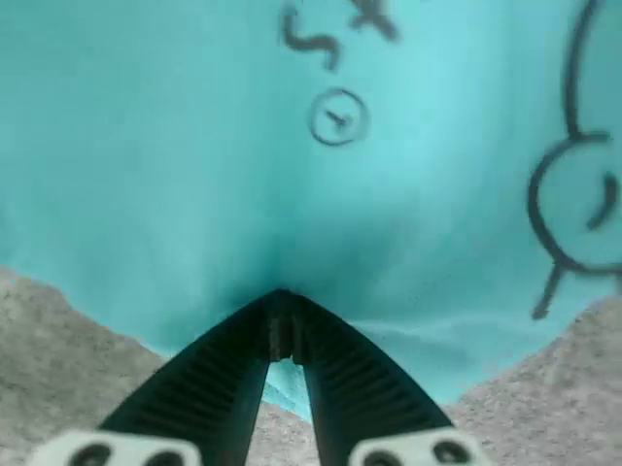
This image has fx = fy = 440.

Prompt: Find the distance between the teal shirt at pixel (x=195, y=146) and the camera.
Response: 0.108m

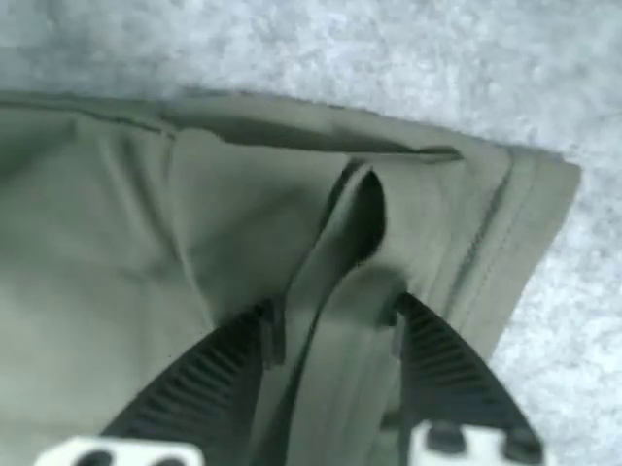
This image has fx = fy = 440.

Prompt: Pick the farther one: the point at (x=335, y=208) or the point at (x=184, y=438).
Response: the point at (x=335, y=208)

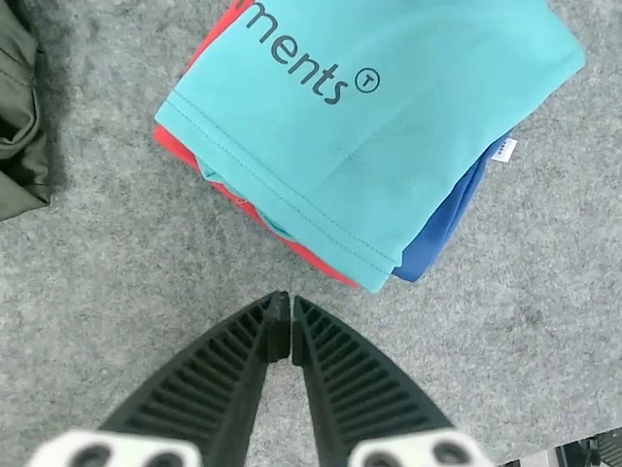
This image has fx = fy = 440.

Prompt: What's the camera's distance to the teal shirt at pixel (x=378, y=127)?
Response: 0.205m

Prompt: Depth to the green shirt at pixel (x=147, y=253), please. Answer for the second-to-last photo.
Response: 0.114m

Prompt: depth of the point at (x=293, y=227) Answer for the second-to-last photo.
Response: 0.113m

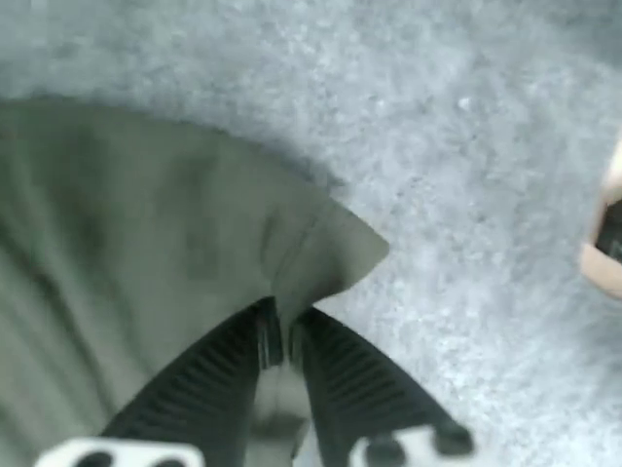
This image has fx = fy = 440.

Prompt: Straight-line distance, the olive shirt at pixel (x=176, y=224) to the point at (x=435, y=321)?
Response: 0.085m

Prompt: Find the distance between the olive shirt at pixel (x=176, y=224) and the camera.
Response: 0.117m

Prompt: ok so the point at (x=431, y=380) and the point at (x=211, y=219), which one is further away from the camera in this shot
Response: the point at (x=431, y=380)

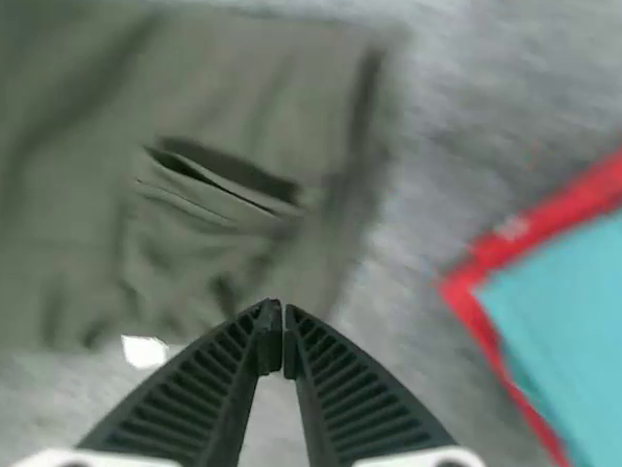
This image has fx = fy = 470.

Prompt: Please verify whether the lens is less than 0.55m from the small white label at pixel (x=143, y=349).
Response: yes

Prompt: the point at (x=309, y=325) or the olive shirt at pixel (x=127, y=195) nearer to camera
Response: the point at (x=309, y=325)

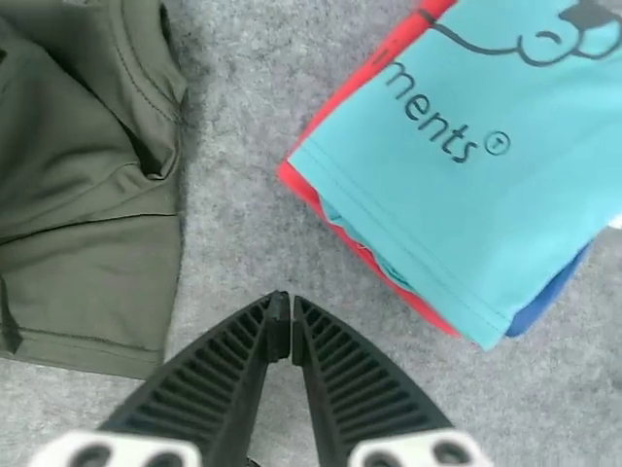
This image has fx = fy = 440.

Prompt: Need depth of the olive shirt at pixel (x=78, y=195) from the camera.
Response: 0.246m

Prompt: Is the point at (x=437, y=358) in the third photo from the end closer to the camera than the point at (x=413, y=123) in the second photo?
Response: no

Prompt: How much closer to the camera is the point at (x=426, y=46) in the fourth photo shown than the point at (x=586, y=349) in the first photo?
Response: 0.031m

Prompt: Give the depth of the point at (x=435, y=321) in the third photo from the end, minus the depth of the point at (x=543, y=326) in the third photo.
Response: -0.170m

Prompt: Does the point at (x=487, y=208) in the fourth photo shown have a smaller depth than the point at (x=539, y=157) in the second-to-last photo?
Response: yes

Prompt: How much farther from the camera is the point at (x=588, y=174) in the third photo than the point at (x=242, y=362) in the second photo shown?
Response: 0.208m

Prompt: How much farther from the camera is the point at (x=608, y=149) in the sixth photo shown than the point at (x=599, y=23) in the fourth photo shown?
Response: 0.099m

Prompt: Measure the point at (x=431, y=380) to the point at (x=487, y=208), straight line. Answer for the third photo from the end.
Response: 0.065m

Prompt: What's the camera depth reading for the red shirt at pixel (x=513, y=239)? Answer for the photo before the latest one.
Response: 0.204m

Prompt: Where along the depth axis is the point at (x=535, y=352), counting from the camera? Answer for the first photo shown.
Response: 0.137m

